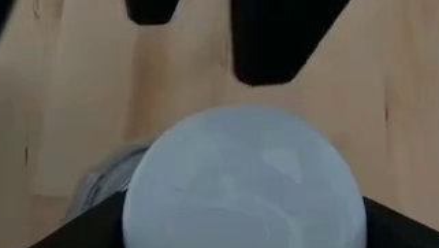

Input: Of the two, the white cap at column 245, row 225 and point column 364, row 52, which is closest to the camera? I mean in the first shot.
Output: The white cap at column 245, row 225
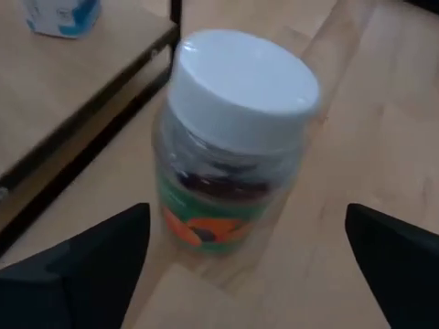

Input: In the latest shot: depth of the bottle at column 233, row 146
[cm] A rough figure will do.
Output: 10 cm
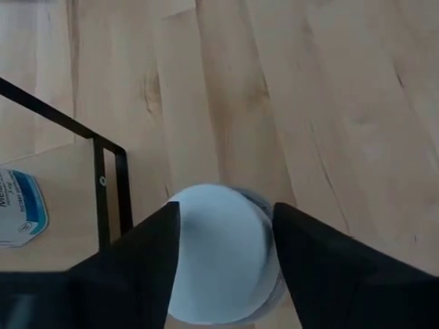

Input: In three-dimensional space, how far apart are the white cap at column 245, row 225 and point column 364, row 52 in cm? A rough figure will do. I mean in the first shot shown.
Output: 21 cm
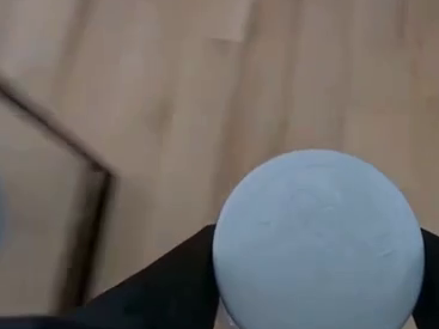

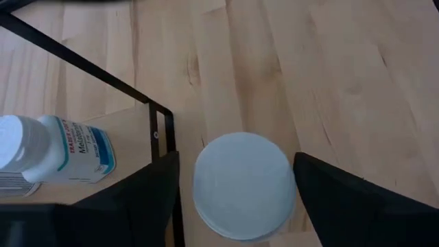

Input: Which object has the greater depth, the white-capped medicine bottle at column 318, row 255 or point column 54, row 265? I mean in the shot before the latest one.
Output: Point column 54, row 265
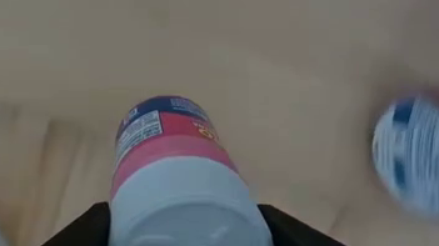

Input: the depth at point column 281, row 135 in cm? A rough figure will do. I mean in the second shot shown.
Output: 10 cm
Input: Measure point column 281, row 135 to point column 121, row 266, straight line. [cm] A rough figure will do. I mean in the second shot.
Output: 6 cm
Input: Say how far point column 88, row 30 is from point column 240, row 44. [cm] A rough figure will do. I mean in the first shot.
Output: 18 cm
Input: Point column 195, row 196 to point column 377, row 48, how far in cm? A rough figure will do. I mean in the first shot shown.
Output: 21 cm
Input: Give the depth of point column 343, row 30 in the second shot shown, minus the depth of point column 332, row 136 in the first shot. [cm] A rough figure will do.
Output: 9 cm
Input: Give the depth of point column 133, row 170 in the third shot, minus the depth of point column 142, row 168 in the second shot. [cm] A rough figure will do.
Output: 5 cm
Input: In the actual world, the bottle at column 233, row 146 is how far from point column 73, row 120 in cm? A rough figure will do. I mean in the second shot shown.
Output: 11 cm
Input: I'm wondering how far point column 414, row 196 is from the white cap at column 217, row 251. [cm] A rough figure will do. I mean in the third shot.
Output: 17 cm
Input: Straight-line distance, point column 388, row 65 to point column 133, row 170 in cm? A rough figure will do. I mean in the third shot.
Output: 22 cm
